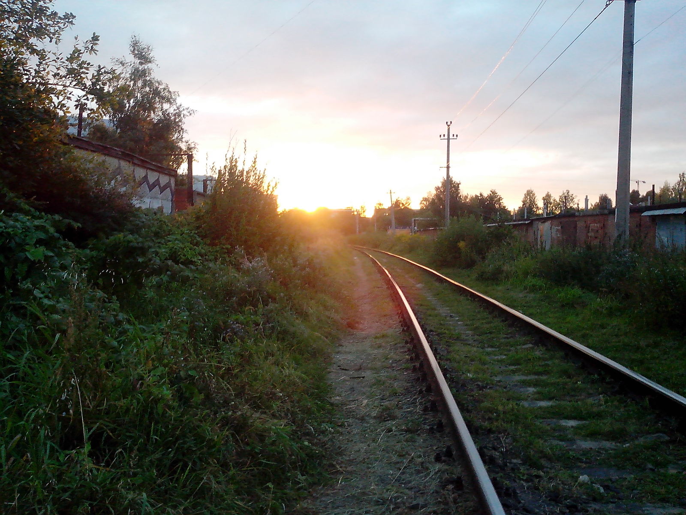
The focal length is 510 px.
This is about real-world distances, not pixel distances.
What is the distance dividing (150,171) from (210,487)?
14921 millimetres

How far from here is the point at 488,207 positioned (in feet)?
229

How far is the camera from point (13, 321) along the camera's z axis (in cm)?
398

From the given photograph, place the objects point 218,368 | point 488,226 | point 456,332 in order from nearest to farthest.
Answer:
point 218,368
point 456,332
point 488,226

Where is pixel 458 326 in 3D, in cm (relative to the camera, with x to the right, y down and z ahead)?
(218, 130, 951)

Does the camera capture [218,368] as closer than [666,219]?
Yes

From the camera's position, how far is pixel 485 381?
592 centimetres

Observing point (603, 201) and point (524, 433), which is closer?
point (524, 433)

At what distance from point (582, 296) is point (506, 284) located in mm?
4395

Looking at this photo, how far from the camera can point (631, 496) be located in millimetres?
3342

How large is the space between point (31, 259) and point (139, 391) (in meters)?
1.67

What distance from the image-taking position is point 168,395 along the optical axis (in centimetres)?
365

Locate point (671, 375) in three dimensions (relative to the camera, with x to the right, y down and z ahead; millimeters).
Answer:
(3706, 1329, 5723)

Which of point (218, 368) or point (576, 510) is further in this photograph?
point (218, 368)

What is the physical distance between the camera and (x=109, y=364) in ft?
12.9

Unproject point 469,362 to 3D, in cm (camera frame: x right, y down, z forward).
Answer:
(171, 141, 686)

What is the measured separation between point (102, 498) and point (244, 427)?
1.44 metres

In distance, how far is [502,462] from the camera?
12.4 feet

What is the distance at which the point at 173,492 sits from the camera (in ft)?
10.3

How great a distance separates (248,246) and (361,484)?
780cm

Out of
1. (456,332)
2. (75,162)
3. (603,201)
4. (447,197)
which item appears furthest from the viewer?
(603,201)

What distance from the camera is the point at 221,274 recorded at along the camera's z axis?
8234 mm

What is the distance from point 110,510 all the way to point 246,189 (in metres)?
8.80
